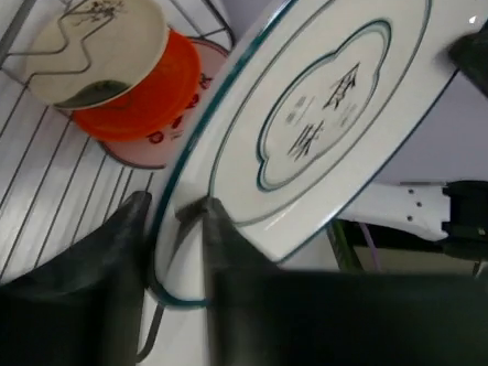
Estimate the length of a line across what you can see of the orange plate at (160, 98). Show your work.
Real size ≈ 14.0 cm
Opposite edges: (97, 138), (198, 53)
Size in the image = √((198 - 97)² + (138 - 53)²) = 132 px
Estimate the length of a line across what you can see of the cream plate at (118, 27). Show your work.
Real size ≈ 15.1 cm
Opposite edges: (31, 89), (162, 14)
Size in the image = √((162 - 31)² + (89 - 14)²) = 151 px
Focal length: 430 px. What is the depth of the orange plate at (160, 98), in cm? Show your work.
Depth = focal length · real size / size in the image = 430 · 14.0 / 132 = 45.6 cm
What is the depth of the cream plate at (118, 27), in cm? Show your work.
Depth = focal length · real size / size in the image = 430 · 15.1 / 151 = 43.0 cm
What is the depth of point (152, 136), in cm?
47.2
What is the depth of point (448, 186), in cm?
55.4
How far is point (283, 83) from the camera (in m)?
0.148
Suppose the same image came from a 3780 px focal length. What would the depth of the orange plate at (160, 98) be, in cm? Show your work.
Depth = focal length · real size / size in the image = 3780 · 14.0 / 132 = 400.9 cm
